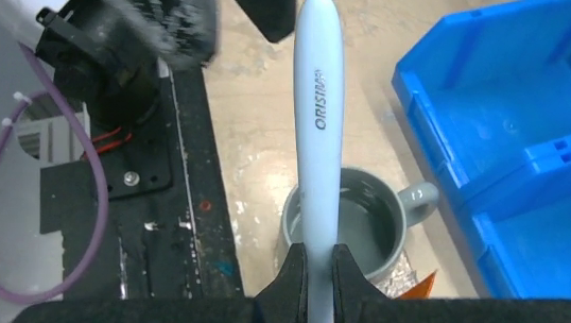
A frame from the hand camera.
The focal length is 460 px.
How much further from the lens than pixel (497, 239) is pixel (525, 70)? approximately 0.136 m
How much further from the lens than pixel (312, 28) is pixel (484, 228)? approximately 0.236 m
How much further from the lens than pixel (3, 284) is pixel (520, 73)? approximately 0.089 m
